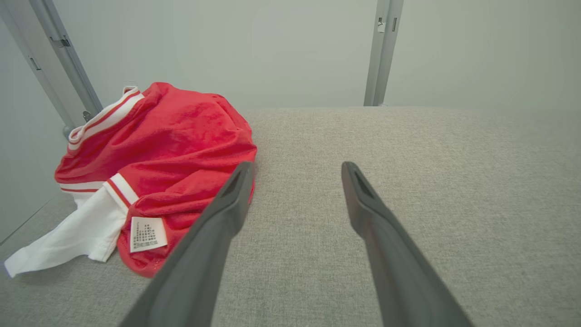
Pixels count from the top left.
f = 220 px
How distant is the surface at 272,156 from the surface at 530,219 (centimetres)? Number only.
27.9

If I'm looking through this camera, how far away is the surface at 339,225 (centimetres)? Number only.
20.8

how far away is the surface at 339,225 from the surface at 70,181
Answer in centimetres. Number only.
28.0

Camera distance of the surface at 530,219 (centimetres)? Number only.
20.1

